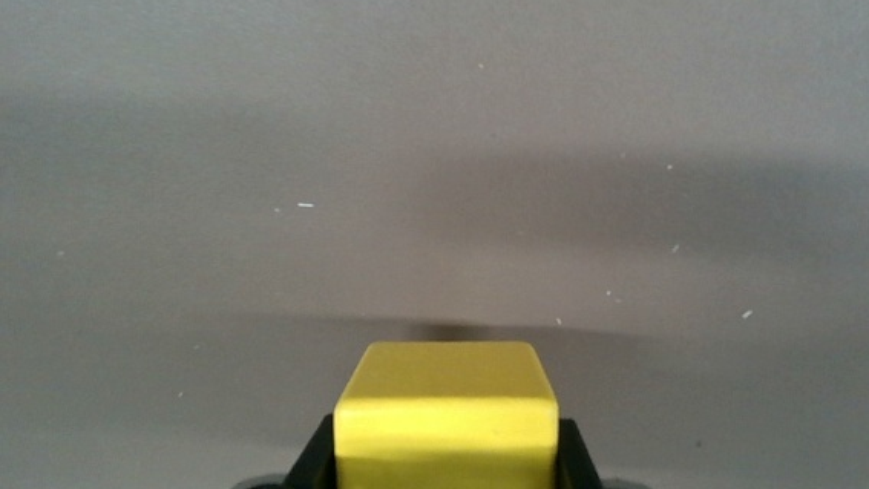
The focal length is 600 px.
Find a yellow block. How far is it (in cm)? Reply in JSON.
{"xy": [445, 426], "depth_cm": 13.1}
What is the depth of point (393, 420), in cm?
13.0
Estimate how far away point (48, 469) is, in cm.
21.5
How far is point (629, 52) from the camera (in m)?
0.174
